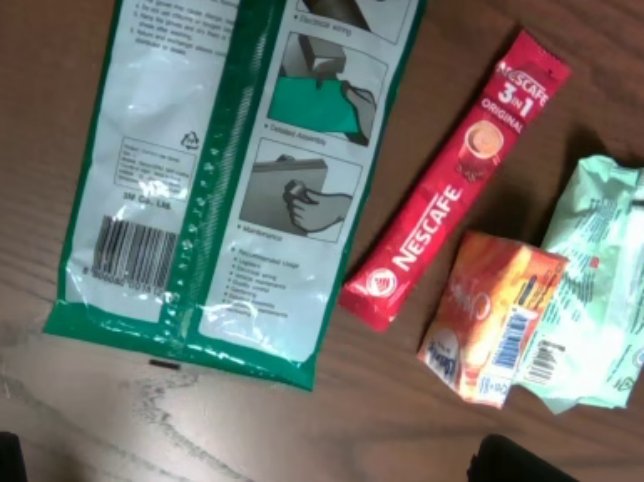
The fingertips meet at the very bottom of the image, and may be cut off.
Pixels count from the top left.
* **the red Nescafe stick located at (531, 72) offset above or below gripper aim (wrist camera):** up 0.044 m
